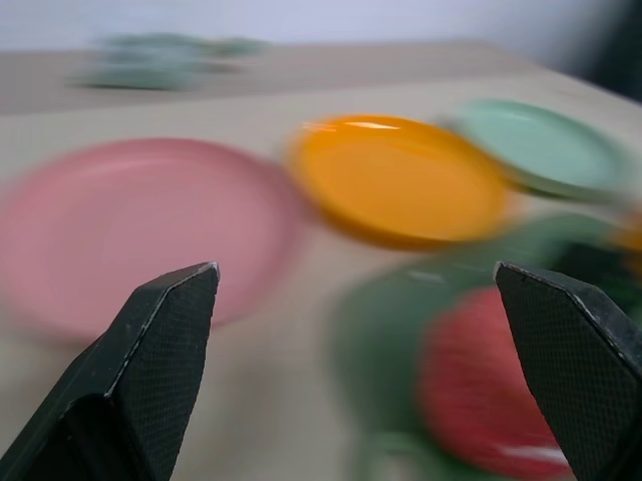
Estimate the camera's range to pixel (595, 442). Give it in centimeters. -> I'd estimate 6.5 centimeters.
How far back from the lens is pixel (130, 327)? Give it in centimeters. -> It's 6.5 centimeters away.
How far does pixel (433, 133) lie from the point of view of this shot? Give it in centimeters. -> 41.4 centimeters, roughly.
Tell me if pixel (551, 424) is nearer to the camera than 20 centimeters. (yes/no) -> Yes
